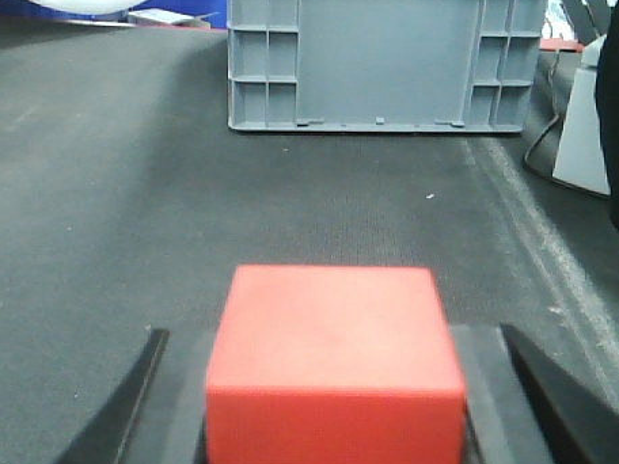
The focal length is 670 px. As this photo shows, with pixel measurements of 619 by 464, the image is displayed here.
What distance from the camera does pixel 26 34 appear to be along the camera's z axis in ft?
4.119

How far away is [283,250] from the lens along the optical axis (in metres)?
0.609

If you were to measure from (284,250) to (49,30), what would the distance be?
91.9cm

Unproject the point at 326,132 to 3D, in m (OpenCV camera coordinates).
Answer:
(0.022, -0.130, 0.866)

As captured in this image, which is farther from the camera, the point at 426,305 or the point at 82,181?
the point at 82,181

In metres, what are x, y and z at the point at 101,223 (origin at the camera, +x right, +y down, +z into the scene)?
(-0.197, -0.009, 0.642)

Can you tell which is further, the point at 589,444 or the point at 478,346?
the point at 478,346

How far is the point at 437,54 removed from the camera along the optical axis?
0.833 metres

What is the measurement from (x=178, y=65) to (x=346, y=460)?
1103mm

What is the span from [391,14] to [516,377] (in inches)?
30.34

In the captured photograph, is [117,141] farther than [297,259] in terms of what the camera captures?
Yes

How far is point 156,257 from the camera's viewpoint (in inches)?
23.28

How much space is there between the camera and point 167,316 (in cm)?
51.5

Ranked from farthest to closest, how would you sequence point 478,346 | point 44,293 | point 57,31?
point 57,31 > point 44,293 > point 478,346

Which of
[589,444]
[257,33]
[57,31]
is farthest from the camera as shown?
[57,31]

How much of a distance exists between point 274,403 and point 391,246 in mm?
544

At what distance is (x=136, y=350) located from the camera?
47.9 cm

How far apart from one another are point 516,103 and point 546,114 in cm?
13.0

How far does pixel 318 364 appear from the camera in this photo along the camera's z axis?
0.087m

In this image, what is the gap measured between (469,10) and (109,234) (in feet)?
1.657

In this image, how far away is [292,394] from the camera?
0.084 metres

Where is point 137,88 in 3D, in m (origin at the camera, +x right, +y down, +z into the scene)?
(-0.259, -0.217, 1.009)

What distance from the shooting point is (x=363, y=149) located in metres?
0.827
